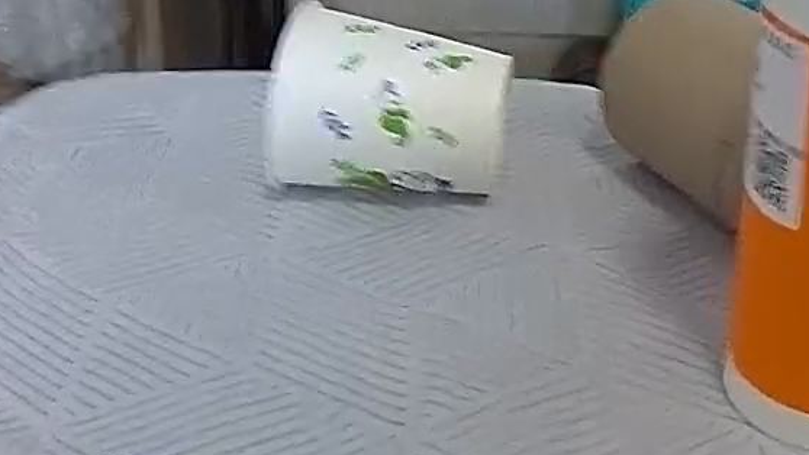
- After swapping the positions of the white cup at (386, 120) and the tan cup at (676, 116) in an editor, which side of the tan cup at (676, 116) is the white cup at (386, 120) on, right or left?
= right
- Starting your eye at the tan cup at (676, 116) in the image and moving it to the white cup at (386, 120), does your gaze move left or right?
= left
